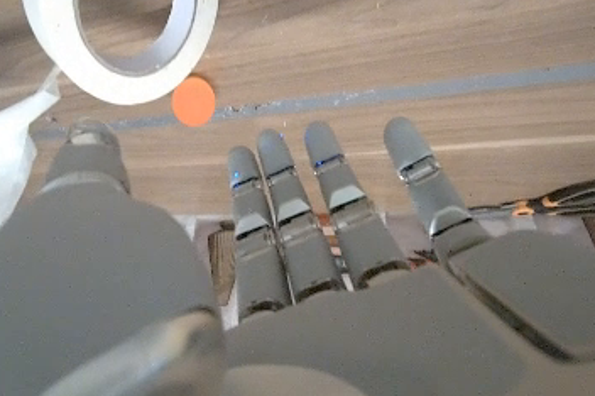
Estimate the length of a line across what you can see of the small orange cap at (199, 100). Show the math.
Physical span ≈ 4.1 cm
Opposite edges: (171, 100), (215, 100)
Span in pixels = 215 - 171 = 44 px
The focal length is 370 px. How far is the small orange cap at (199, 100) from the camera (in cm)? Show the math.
Depth = focal length · physical span / span in pixels = 370 · 4.1 / 44 = 34.5 cm
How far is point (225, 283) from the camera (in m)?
0.596
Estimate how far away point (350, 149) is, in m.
0.434
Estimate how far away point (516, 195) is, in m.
0.475
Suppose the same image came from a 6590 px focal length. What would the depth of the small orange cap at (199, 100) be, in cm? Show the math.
Depth = focal length · physical span / span in pixels = 6590 · 4.1 / 44 = 614.1 cm
